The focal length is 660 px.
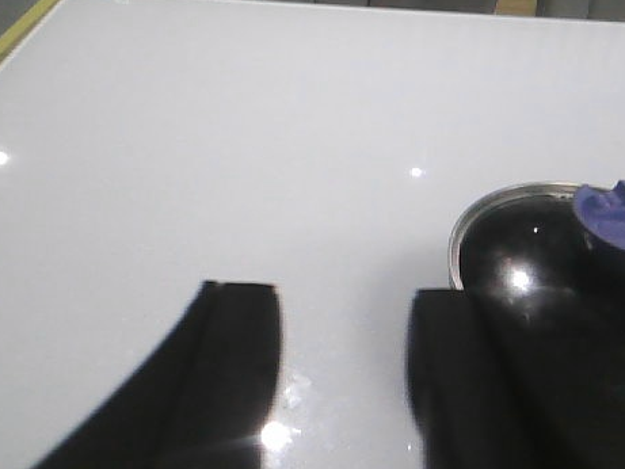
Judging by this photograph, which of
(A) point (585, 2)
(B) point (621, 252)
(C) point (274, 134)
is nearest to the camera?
(B) point (621, 252)

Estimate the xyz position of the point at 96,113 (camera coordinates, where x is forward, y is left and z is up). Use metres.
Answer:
(0.636, 0.203, 0.115)

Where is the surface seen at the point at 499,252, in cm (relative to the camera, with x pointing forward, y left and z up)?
(37.7, -10.7, -1.1)

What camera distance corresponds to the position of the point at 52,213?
0.531 metres

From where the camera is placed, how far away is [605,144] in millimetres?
622

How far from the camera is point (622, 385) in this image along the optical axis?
316 mm

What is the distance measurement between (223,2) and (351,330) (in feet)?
1.801

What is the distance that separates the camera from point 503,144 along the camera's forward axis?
617mm

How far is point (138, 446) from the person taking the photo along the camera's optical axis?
8.3 centimetres

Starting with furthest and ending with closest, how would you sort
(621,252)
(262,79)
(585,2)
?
(585,2) → (262,79) → (621,252)

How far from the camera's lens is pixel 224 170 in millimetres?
577

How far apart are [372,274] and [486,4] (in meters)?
0.884

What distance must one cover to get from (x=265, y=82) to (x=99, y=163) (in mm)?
199

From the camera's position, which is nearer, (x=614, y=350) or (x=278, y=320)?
(x=278, y=320)

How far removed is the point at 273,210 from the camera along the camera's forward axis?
537mm

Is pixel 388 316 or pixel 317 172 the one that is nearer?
pixel 388 316

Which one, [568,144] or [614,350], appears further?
[568,144]

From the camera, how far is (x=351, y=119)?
2.105 ft

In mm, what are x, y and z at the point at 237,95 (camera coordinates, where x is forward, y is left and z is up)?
(669, 76, 141)

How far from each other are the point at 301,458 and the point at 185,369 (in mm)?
302

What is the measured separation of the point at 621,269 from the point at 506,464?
278 millimetres

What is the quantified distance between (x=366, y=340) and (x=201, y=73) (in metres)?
0.384

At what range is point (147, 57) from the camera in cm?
72.0
